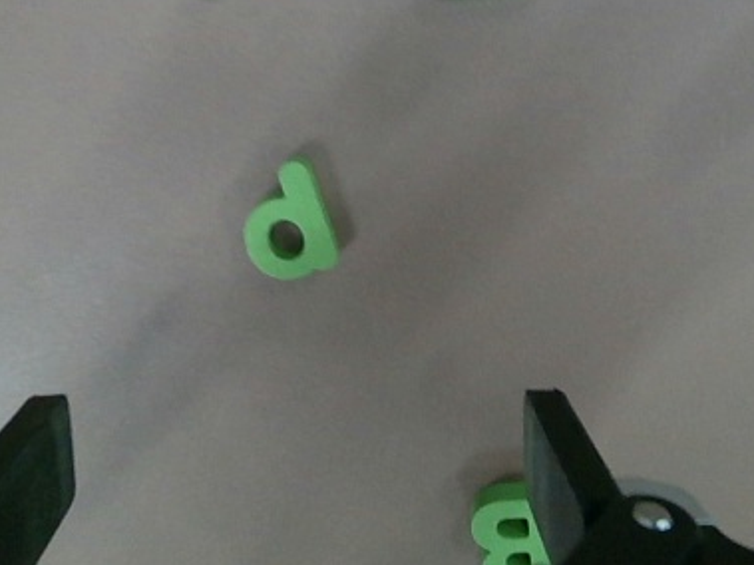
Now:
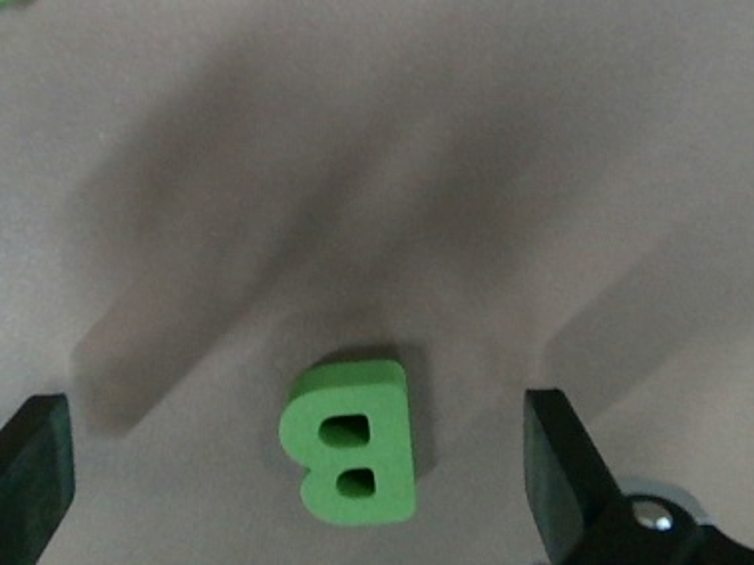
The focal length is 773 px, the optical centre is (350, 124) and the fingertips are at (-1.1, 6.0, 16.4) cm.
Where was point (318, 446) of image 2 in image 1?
[495, 537]
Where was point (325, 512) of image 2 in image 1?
out of view
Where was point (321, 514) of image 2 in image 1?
out of view
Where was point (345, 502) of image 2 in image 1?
out of view
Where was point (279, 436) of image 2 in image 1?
[471, 531]
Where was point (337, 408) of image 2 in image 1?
[508, 514]
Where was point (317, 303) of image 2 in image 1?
[495, 444]
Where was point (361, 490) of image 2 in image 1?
out of view
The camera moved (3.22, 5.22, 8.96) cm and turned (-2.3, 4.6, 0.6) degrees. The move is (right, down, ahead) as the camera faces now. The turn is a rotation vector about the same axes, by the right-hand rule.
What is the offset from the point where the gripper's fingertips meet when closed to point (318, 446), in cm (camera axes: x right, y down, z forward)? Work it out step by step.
Same point in image 1: (495, 537)
Lens distortion: small
Corrected for the turn = (495, 537) rotated by (2.3, -4.6, -0.6) degrees = (433, 492)
Disparity in x = 433 - 318 = 115 px
Pixels from centre = 433 - 350 = 83 px
Depth = (focal length * move right - pixels from centre * move ahead) / disparity = (773 * 3.22 - 83 * 8.96) / 115 = (2489.06 - 743.68) / 115 = 1745.38 / 115 = 15.2 cm
Right of the camera = (x - centre x) * depth / focal length = (318 - 350) * 15.2 / 773 = -0.6 cm
Down from the camera = (y - centre y) * depth / focal length = (446 - 124) * 15.2 / 773 = 6.3 cm
Offset = (right, down, depth) - fingertips = (-0.6, 6.3, 15.2) - (-1.1, 6.0, 16.4) = (0.5, 0.3, -1.2) cm
Between the fingers? yes
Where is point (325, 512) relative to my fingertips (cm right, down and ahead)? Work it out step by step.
Same point in image 1: out of view, so can't triangulate
Depth: about 15.0 cm
Right of the camera = (x - centre x) * depth / focal length = (325 - 350) * 15.0 / 773 = -0.5 cm
Down from the camera = (y - centre y) * depth / focal length = (512 - 124) * 15.0 / 773 = 7.5 cm
Offset = (right, down, depth) - fingertips = (-0.5, 7.5, 15.0) - (-1.1, 6.0, 16.4) = (0.6, 1.5, -1.4) cm
Between the fingers? maybe
